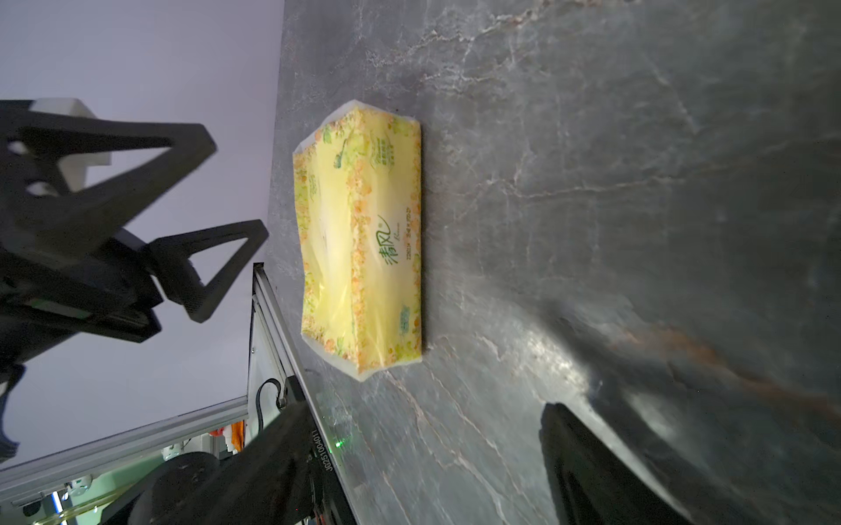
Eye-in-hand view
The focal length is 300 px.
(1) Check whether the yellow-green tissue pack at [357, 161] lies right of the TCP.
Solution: No
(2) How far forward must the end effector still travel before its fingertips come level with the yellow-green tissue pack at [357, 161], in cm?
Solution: Approximately 7.7 cm.
